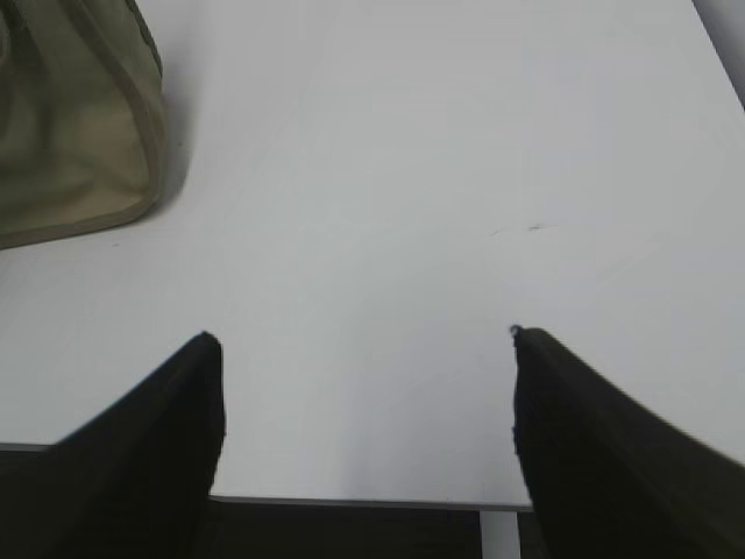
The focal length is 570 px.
- What vertical jog, in the gripper frame, puts the fingertips in line with the bag at 82,70? (Unit: cm) A rough figure will do. Say it as you would aloud.
- Three centimetres up.
- 40 centimetres forward along the gripper axis — would that still leave it short of the bag at 82,70?
- Nope.
- How far laterally do the gripper fingers have to travel to be aligned with the bag at 82,70? (Unit: cm) A rough figure will do. Say it as you would aloud.
- Seventeen centimetres to the left.
